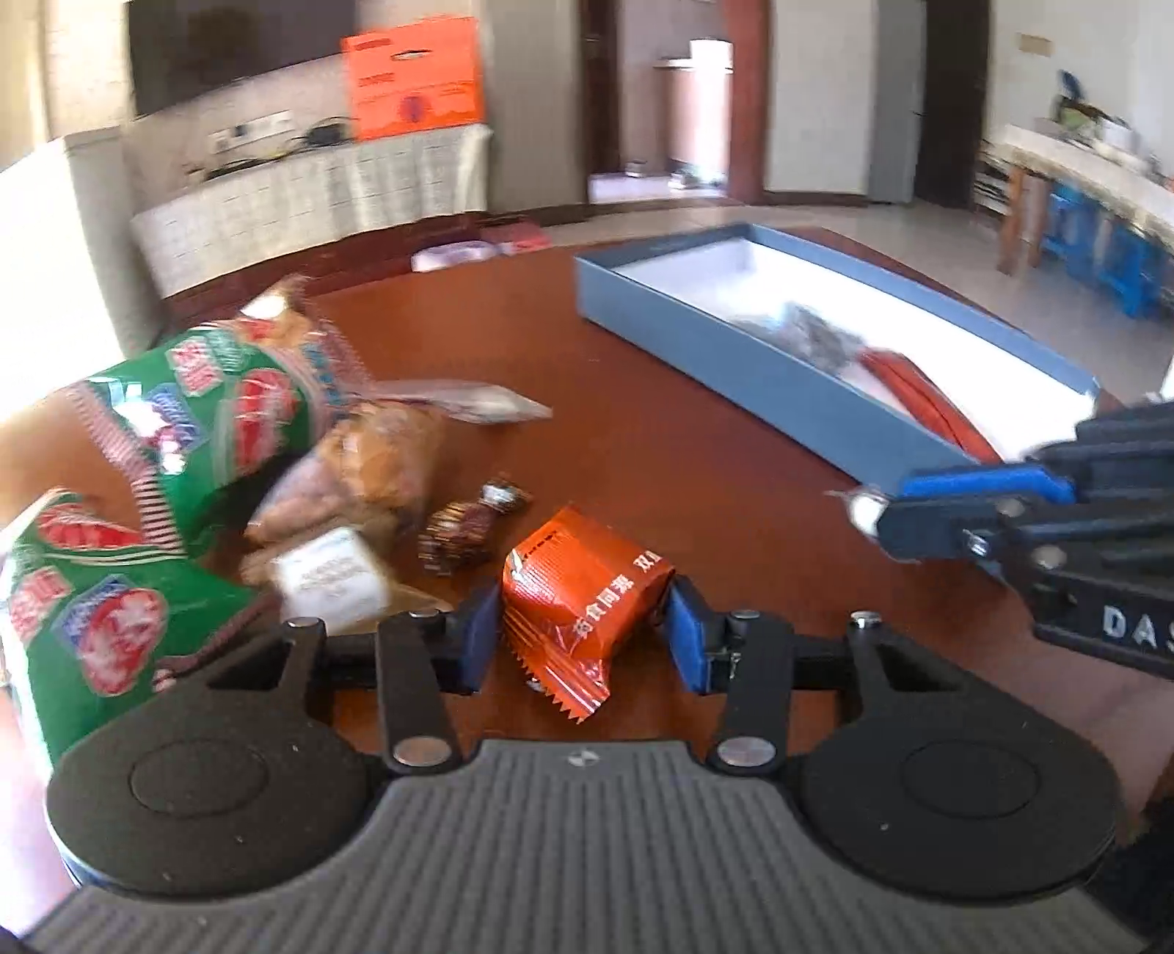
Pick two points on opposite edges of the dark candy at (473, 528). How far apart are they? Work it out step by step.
Actual size: about 2.0 cm
Opposite edges: (459, 502), (486, 551)
Size in pixels = sqrt((486 - 459)^2 + (551 - 502)^2) = 56 px
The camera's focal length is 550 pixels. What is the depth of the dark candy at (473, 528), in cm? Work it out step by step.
Depth = focal length * actual size / size in pixels = 550 * 2.0 / 56 = 19.6 cm
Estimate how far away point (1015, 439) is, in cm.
23.0
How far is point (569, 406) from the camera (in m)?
0.269
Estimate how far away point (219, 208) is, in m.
1.303
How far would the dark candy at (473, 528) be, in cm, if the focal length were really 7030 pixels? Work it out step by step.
Depth = focal length * actual size / size in pixels = 7030 * 2.0 / 56 = 251.1 cm
